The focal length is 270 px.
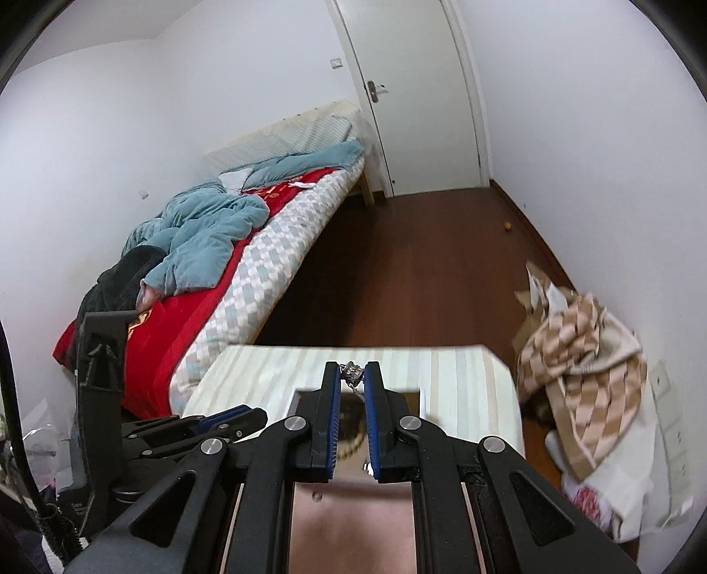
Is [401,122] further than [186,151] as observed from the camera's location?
No

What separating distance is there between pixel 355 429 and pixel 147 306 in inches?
33.90

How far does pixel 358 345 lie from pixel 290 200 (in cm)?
76.7

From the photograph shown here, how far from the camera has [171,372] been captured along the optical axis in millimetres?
499

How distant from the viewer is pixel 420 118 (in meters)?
1.763

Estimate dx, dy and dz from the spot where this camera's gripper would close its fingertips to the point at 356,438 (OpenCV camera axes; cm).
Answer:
(0.7, 16.1, 22.6)

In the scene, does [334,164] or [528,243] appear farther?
[334,164]

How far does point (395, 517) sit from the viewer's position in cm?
25.4

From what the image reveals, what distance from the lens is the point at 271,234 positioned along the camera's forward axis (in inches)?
37.31

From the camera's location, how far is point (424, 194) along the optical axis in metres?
2.162

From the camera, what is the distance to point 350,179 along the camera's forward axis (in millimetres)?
1553

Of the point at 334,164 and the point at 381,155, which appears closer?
the point at 334,164

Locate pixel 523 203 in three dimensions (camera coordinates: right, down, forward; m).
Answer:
(1.077, -0.604, 1.378)

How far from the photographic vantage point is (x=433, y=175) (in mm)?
2081

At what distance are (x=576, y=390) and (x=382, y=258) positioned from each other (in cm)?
122.4

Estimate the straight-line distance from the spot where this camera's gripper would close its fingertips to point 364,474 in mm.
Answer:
268

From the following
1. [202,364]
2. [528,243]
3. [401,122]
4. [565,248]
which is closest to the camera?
[202,364]

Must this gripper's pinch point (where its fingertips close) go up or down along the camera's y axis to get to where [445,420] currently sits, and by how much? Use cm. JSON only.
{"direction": "down", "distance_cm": 13.2}

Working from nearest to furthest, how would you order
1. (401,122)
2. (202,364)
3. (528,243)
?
1. (202,364)
2. (528,243)
3. (401,122)

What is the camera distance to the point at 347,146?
5.607ft

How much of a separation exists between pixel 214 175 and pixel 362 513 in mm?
2871

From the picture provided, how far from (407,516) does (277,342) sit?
1062 mm

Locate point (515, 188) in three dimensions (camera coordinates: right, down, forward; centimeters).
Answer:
(109.1, -74.4, 146.9)

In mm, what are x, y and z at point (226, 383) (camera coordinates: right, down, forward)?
(-259, 171, 502)

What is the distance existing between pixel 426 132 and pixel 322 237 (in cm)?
121.2

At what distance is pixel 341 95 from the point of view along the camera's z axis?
171.3 centimetres

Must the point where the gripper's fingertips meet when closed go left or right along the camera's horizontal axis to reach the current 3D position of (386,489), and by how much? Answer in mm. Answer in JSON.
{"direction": "right", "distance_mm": 41}
